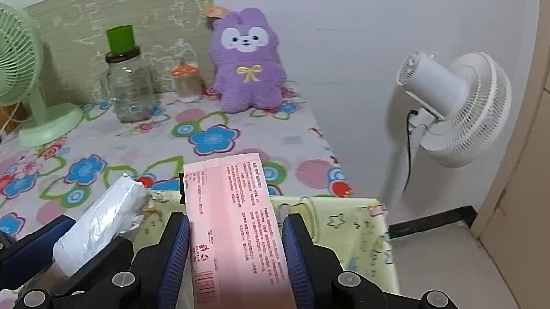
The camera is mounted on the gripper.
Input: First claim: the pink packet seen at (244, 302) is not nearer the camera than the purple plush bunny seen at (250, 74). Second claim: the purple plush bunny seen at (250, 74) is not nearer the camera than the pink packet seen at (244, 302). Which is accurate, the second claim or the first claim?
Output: The second claim
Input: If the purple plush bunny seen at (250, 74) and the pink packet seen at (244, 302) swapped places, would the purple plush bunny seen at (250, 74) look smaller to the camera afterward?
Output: No
